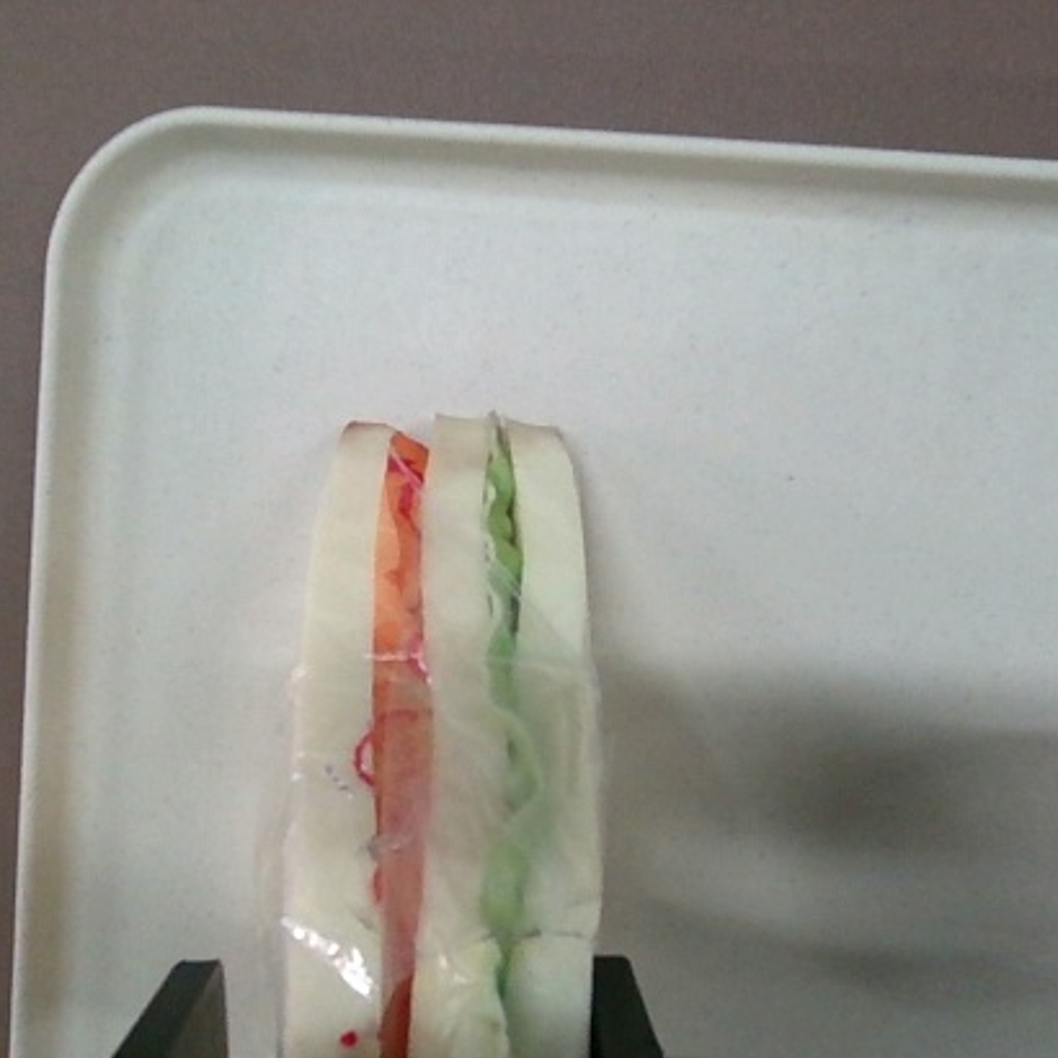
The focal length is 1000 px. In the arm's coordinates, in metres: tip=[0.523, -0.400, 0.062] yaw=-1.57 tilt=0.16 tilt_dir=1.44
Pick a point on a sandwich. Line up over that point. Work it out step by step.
Sandwich: pixel (437, 852)
Spot straight below the gripper: (392, 954)
Gap right in the image ≈ 0.012 m
Gap up in the image ≈ 0.027 m
Image right, in the arm's axes = (cos(yaw), sin(yaw)) = (cos(-1.57), sin(-1.57)) = (0.001, -1.000)
Image up, in the arm's axes = (-sin(yaw), cos(yaw)) = (1.000, 0.001)
Move = gap right × image right + gap up × image up = 0.012 × (0.001, -1.000) + 0.027 × (1.000, 0.001) = (0.027, -0.012) m
Target = tip + move = (0.523, -0.400) + (0.027, -0.012) = (0.550, -0.412) m
Distance to move = √(0.027² + (-0.012)²) = 0.030 m
Already lined up (within 0.02 m)? 0.030 ≥ 0.02, so no
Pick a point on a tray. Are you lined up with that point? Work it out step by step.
Tray: pixel (870, 385)
Spot straight below the gripper: (392, 954)
Gap right in the image ≈ 0.085 m
Gap up in the image ≈ 0.094 m
Image right, in the arm's axes = (cos(yaw), sin(yaw)) = (cos(-1.57), sin(-1.57)) = (0.001, -1.000)
Image up, in the arm's axes = (-sin(yaw), cos(yaw)) = (1.000, 0.001)
Move = gap right × image right + gap up × image up = 0.085 × (0.001, -1.000) + 0.094 × (1.000, 0.001) = (0.094, -0.085) m
Target = tip + move = (0.523, -0.400) + (0.094, -0.085) = (0.617, -0.485) m
Distance to move = √(0.094² + (-0.085)²) = 0.127 m
Lined up (within 0.02 m)? 0.127 ≥ 0.02, so no
